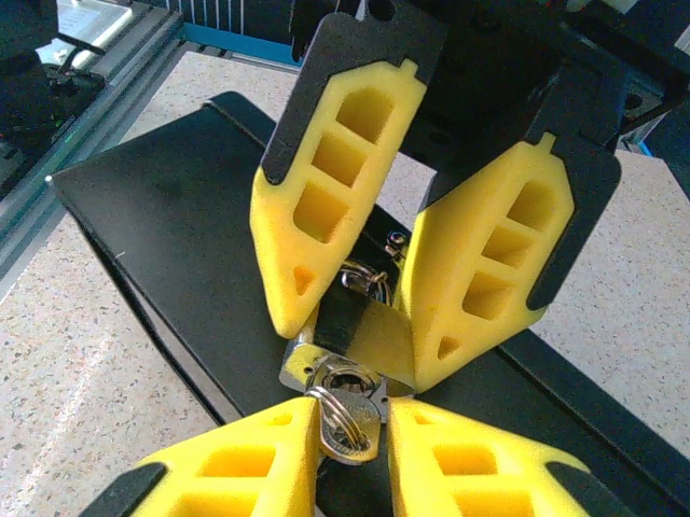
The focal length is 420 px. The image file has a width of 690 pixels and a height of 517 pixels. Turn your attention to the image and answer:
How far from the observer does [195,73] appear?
21.05 inches

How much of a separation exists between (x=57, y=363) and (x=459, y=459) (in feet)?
1.01

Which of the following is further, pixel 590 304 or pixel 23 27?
pixel 590 304

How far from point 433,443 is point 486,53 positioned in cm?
8.7

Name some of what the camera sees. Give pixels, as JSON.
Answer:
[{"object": "shackle", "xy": [367, 278]}]

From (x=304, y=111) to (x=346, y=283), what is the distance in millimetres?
56

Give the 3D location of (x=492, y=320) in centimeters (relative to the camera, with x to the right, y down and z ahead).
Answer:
(3.4, 1.4, 9.9)

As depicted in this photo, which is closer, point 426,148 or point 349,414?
point 349,414

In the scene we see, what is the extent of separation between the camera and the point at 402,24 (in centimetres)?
9.0

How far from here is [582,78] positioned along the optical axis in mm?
94

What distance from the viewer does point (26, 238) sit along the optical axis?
343mm

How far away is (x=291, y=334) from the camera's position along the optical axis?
0.317ft

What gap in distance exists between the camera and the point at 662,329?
40.8 cm

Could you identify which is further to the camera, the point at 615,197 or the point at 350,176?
the point at 615,197

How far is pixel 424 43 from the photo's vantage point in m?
0.09

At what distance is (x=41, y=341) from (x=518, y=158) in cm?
33.0

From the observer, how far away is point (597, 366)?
365 millimetres

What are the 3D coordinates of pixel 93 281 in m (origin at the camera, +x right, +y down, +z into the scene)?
(-0.199, 0.015, 0.328)
